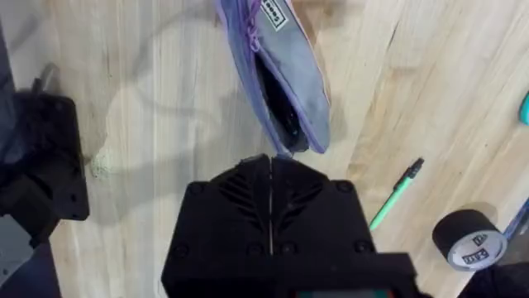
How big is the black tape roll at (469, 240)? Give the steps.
Real span ≈ 10.8 cm
Opposite edges: (446, 216), (490, 264)
Span in the image = √((490 − 446)² + (264 − 216)²) = 65 px
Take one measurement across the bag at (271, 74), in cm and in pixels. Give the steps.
Real span ≈ 8.4 cm
Opposite edges: (243, 85), (315, 60)
Span in the image = √((315 − 243)² + (85 − 60)²) = 76 px
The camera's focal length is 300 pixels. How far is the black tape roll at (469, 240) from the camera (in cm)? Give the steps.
Depth = focal length × real span / span in the image = 300 × 10.8 / 65 = 49.8 cm
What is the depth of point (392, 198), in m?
0.476
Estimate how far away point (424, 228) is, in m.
0.518
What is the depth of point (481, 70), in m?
0.391
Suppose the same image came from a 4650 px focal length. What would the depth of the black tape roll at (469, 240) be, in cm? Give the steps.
Depth = focal length × real span / span in the image = 4650 × 10.8 / 65 = 772.6 cm
